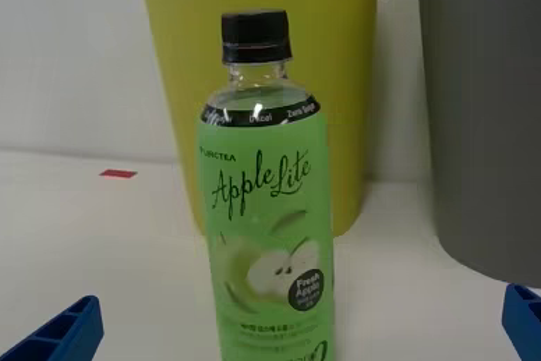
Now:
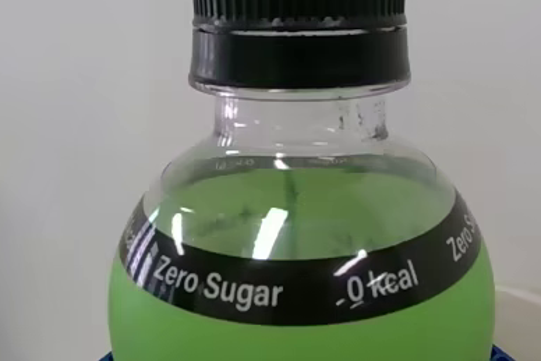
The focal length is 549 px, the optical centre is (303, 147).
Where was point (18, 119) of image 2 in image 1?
out of view
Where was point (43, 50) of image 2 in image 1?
out of view
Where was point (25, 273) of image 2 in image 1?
out of view
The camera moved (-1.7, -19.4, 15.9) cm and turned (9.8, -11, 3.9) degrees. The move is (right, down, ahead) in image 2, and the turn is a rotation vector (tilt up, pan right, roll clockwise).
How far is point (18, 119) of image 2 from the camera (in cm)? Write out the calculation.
In image 1: out of view, so can't triangulate
Estimated depth ≈ 53.0 cm
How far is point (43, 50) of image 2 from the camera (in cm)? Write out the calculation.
In image 1: out of view, so can't triangulate
Estimated depth ≈ 49.3 cm
